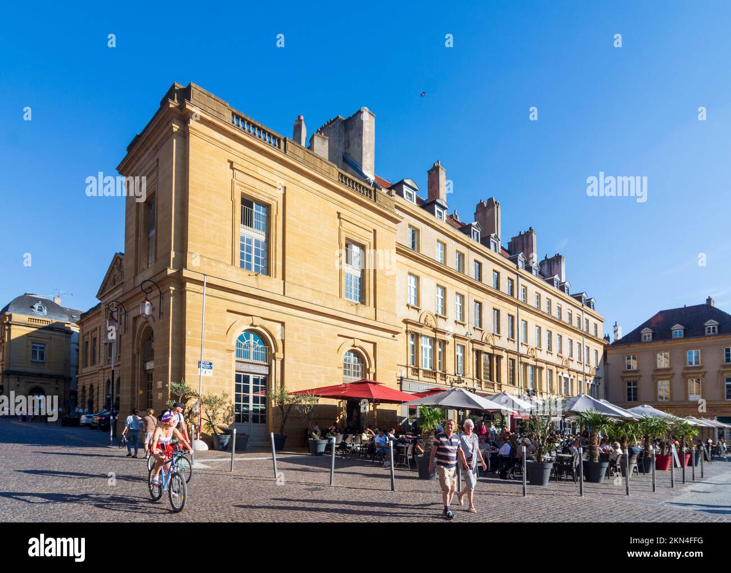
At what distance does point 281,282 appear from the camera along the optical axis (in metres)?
23.9

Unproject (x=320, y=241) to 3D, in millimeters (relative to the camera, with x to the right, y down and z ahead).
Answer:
(-2058, -2058, 26062)

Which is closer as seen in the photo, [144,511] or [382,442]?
[144,511]

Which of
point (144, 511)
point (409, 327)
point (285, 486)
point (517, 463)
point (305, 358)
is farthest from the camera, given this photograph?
point (409, 327)

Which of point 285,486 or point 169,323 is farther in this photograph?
point 169,323

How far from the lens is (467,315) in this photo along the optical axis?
3759 centimetres

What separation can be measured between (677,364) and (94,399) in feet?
187

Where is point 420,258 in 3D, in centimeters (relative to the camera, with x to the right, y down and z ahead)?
(314, -160, 3288)

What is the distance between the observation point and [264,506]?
32.6ft

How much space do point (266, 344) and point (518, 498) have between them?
13.2m

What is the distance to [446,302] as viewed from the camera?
3547 centimetres

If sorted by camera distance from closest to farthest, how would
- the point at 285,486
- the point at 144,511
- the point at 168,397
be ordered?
the point at 144,511 < the point at 285,486 < the point at 168,397

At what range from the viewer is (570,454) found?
1744 cm

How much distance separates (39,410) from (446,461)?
195ft

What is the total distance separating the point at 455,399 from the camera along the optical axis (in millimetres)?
19109

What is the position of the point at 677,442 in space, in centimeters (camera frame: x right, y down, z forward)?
(1329, 665, 2442)

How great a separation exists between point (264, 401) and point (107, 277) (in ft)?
119

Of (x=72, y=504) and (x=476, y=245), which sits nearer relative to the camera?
(x=72, y=504)

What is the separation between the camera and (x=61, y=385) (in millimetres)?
65375

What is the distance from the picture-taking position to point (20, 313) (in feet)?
209

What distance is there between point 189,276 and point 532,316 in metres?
33.2

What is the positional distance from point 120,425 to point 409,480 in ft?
43.2
